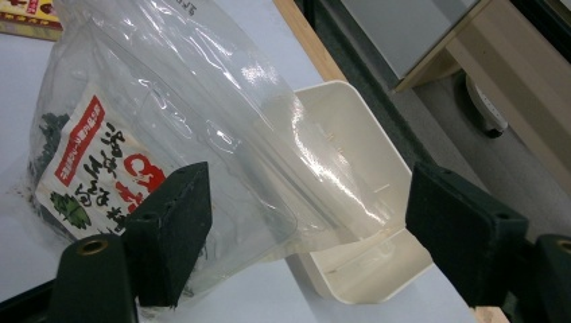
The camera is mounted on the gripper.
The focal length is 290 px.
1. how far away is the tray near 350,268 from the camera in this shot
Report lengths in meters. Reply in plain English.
The tray near 350,268 has a depth from the camera of 0.355 m.
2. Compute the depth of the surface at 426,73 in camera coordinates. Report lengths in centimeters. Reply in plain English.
Measured from the camera, the surface at 426,73 is 149.6 cm away.
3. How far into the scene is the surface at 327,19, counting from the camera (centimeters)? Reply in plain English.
The camera is separated from the surface at 327,19 by 162.9 cm.
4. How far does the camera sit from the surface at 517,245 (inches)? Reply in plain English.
Relative to the camera, the surface at 517,245 sits at a depth of 2.6 in.
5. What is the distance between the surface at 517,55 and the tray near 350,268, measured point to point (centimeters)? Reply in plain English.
As the crow flies, the surface at 517,55 to the tray near 350,268 is 118.1 cm.
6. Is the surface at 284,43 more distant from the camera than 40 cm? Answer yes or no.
yes
